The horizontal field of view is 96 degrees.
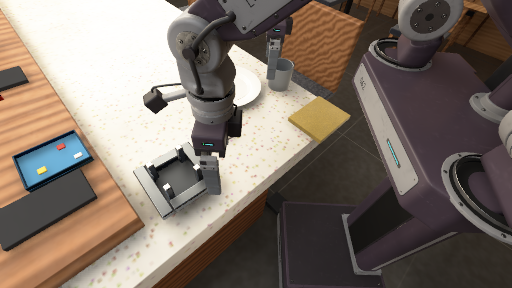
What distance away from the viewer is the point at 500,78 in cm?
49.0

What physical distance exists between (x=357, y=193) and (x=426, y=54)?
1221 millimetres

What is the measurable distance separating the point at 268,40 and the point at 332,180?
48.65 inches

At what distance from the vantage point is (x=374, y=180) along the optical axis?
64.41 inches

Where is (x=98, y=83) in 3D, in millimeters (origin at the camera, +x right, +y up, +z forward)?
(-586, 225, 867)

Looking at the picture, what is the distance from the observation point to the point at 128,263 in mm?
503

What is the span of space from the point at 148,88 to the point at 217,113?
26.14 inches

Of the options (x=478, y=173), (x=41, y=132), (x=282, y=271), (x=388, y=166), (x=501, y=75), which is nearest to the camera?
(x=478, y=173)

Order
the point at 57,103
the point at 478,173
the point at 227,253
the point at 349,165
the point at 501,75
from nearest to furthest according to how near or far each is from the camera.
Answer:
the point at 478,173, the point at 501,75, the point at 57,103, the point at 227,253, the point at 349,165

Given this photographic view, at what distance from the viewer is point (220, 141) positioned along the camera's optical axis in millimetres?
332

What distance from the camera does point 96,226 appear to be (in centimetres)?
49.4

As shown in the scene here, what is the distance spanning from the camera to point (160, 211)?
526mm

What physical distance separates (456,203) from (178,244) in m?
0.522

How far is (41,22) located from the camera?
1.117 meters

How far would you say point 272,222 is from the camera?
1.397m

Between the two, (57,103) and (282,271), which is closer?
(57,103)

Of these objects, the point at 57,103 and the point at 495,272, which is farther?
the point at 495,272

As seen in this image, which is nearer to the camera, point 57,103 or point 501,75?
point 501,75

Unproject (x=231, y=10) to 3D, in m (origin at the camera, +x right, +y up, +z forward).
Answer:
(-0.023, 0.124, 0.216)

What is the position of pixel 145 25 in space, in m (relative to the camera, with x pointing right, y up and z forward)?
(-0.554, 0.595, 1.169)

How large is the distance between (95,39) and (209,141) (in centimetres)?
108.6

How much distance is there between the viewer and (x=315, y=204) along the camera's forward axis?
1228 millimetres

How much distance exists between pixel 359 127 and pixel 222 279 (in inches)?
60.56
